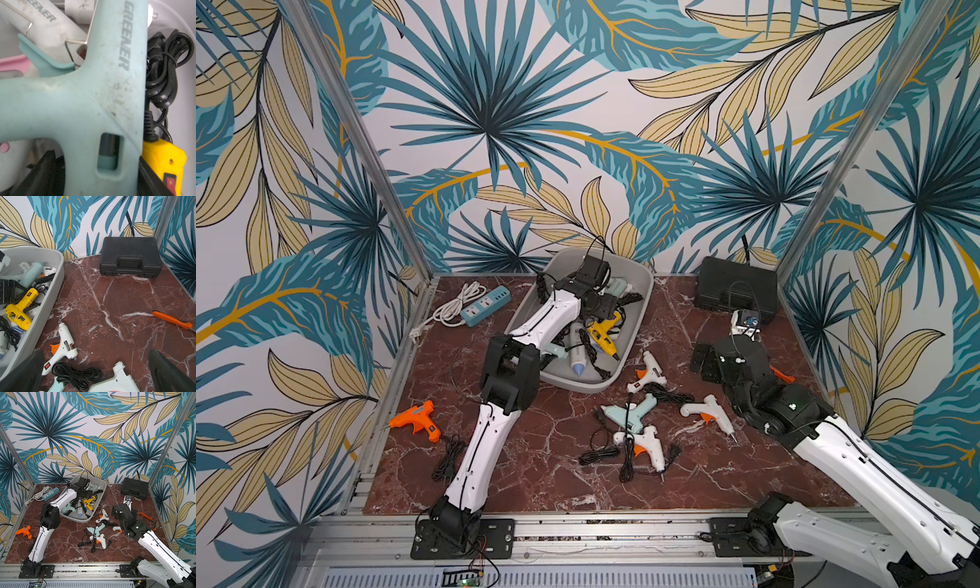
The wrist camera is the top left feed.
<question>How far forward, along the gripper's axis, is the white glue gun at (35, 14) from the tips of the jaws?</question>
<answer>Approximately 0.068 m</answer>
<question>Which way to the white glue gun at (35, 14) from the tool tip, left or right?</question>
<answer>Left</answer>
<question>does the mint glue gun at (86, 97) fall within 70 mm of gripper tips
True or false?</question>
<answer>True</answer>
